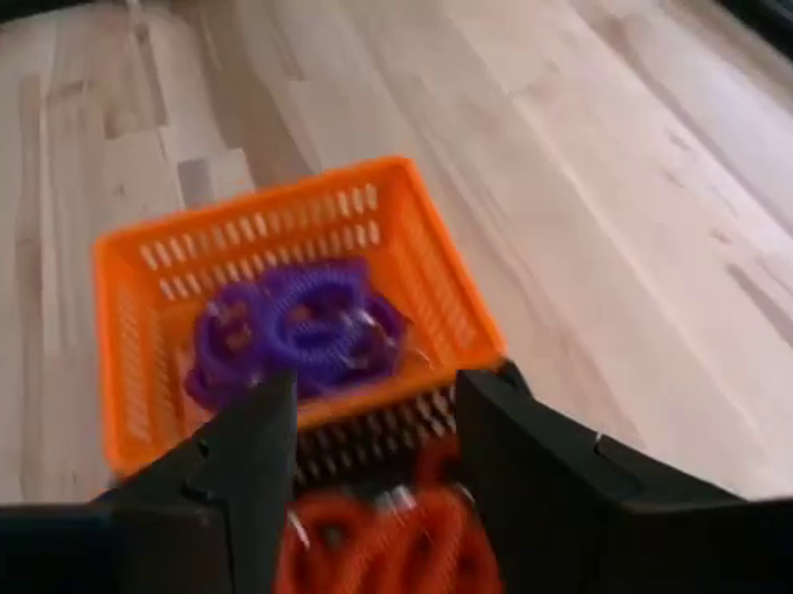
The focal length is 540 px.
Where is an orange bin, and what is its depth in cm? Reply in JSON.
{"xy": [134, 378], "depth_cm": 23.2}
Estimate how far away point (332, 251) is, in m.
0.29
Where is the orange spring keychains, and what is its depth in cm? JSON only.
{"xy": [377, 537], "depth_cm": 19.5}
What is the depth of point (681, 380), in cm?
24.9
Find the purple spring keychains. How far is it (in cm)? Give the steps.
Location: (289, 330)
Edge pixels: (195, 344), (404, 318)
Size in pixels = √((404 − 195)² + (344 − 318)²) = 211 px
Physical size ≈ 9.9 cm
Depth = focal length × physical size / size in pixels = 540 × 9.9 / 211 = 25.3 cm
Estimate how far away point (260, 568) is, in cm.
7.6
